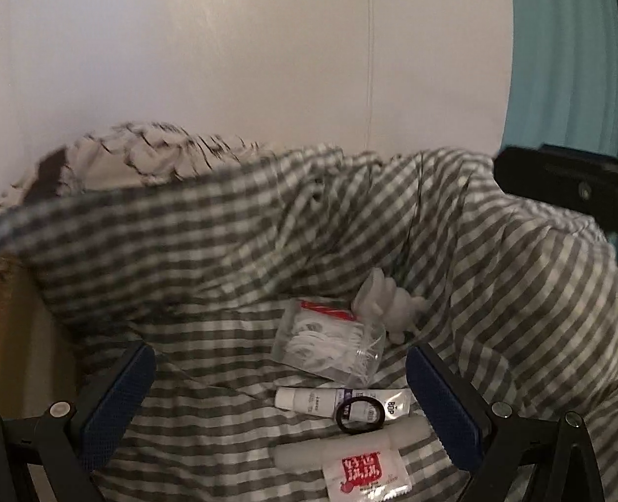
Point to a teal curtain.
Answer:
(587, 44)

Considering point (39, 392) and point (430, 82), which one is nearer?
point (39, 392)

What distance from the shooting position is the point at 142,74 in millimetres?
210

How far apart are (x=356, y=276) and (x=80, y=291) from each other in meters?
0.249

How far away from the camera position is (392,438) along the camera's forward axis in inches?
7.62

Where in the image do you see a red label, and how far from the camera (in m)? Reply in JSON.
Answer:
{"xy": [328, 310], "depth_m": 0.250}

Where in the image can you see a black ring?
(362, 415)

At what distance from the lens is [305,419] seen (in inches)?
8.62

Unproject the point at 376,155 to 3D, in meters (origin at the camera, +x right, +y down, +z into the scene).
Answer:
(0.082, -0.114, 0.344)

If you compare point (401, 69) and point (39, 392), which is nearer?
point (39, 392)

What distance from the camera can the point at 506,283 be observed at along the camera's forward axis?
0.651ft

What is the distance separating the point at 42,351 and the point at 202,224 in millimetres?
162

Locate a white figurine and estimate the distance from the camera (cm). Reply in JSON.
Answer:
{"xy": [385, 308], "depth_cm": 27.1}

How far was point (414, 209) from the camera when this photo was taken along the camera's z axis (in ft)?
0.988

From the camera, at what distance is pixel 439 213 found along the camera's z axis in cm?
28.3

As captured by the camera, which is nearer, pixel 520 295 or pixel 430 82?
pixel 520 295

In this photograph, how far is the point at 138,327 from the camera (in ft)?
0.809

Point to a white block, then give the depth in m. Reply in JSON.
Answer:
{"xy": [341, 448], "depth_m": 0.189}

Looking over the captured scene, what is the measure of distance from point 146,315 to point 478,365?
11.79 inches

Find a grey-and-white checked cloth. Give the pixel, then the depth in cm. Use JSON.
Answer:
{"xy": [213, 266], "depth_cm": 25.0}

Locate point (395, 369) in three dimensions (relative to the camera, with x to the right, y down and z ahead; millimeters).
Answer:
(80, 107, 254)

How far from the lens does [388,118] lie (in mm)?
326

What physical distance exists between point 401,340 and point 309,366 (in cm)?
9.8
